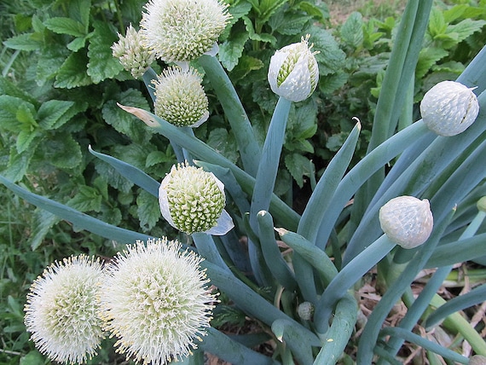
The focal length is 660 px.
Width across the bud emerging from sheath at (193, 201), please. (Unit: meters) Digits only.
0.033
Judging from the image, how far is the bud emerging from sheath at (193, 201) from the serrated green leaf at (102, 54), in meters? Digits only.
0.219
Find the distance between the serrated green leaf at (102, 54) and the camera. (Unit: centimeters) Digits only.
50.3
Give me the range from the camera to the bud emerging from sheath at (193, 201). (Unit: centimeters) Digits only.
33.1
